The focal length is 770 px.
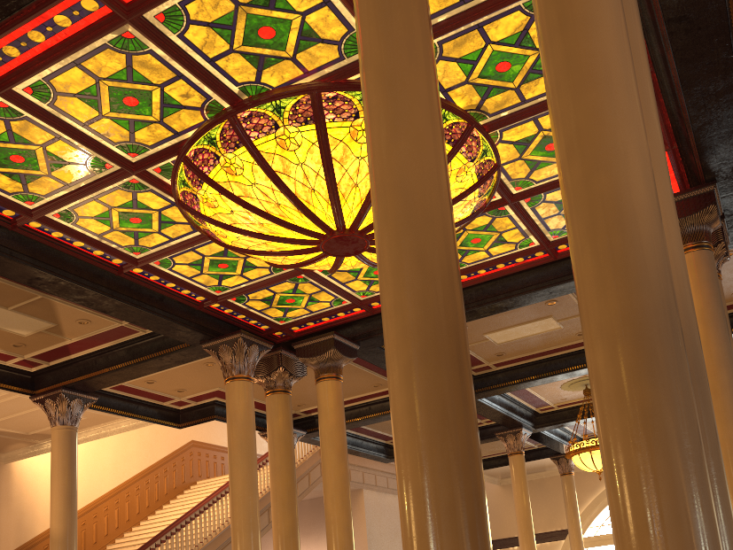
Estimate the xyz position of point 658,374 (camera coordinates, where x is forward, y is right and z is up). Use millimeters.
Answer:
(2550, 994, -327)

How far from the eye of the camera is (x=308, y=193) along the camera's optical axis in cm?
670

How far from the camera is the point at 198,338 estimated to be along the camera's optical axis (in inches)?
391

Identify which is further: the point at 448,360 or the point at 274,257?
the point at 274,257

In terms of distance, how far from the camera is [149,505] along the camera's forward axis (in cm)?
1880

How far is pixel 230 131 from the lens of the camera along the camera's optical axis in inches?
253

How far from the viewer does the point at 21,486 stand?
16043 mm

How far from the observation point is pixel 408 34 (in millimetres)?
3652

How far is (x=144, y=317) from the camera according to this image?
30.2ft

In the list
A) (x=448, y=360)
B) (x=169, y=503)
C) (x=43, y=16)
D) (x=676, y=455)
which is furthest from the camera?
(x=169, y=503)

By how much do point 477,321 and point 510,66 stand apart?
532 centimetres

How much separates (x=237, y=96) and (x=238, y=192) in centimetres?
83

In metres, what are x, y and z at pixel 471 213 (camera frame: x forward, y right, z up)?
(7.74, 1.02, 0.58)

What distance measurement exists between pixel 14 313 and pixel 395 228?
760 cm

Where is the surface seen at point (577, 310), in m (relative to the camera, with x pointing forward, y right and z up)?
(11.00, 3.02, -0.49)

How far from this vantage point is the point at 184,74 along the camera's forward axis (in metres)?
6.06

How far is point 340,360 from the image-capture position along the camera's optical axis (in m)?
10.2

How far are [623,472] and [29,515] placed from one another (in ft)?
53.1

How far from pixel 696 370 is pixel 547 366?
9.77m

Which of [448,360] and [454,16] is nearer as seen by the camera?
[448,360]

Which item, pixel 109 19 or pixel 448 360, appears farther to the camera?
pixel 109 19

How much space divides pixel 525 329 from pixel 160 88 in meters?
6.92

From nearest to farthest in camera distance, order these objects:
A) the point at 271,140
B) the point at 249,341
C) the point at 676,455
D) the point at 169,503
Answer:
the point at 676,455
the point at 271,140
the point at 249,341
the point at 169,503
